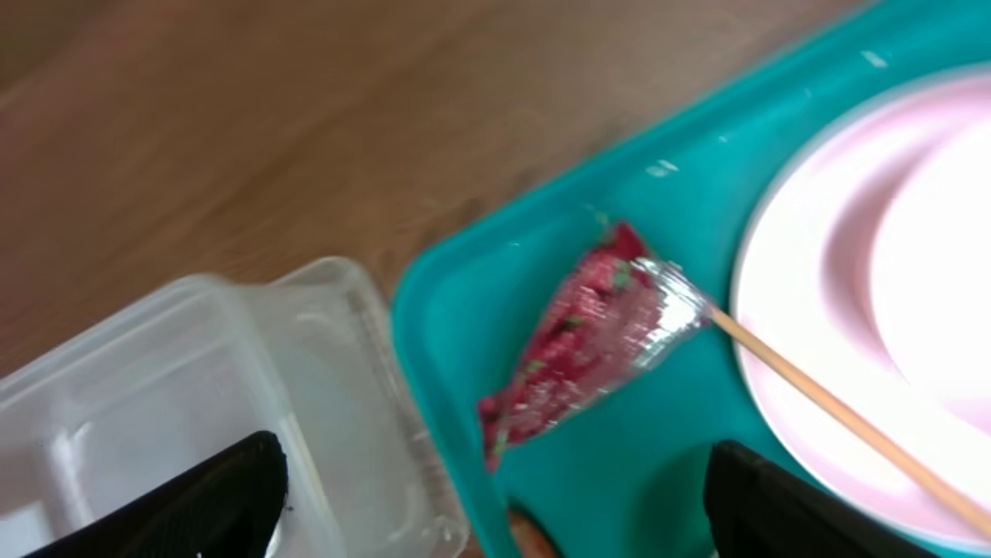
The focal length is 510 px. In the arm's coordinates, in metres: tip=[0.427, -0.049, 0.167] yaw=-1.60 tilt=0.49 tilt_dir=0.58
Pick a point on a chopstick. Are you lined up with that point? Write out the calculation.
Chopstick: pixel (945, 493)
Spot straight below the gripper: (583, 343)
Offset right in the image ≈ 0.140 m
Offset up in the image ≈ -0.052 m
Image right, in the arm's axes = (cos(yaw), sin(yaw)) = (cos(-1.60), sin(-1.60)) = (-0.029, -1.000)
Image up, in the arm's axes = (-sin(yaw), cos(yaw)) = (1.000, -0.029)
Move = offset right · image right + offset up · image up = 0.140 · (-0.029, -1.000) + (-0.052) · (1.000, -0.029) = (-0.056, -0.138) m
Goal = tip + move = (0.427, -0.049) + (-0.056, -0.138) = (0.371, -0.187) m
Length of the move = √((-0.056)² + (-0.138)²) = 0.149 m
Lined up (within 0.02 m)? 0.149 ≥ 0.02, so no
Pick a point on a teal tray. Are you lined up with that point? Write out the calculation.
Teal tray: pixel (604, 478)
Spot straight below the gripper: (583, 343)
Offset right in the image ≈ 0.007 m
Offset up in the image ≈ -0.077 m
Image right, in the arm's axes = (cos(yaw), sin(yaw)) = (cos(-1.60), sin(-1.60)) = (-0.029, -1.000)
Image up, in the arm's axes = (-sin(yaw), cos(yaw)) = (1.000, -0.029)
Move = offset right · image right + offset up · image up = 0.007 · (-0.029, -1.000) + (-0.077) · (1.000, -0.029) = (-0.077, -0.005) m
Goal = tip + move = (0.427, -0.049) + (-0.077, -0.005) = (0.350, -0.054) m
Length of the move = √((-0.077)² + (-0.005)²) = 0.077 m
Lined up (within 0.02 m)? 0.077 ≥ 0.02, so no
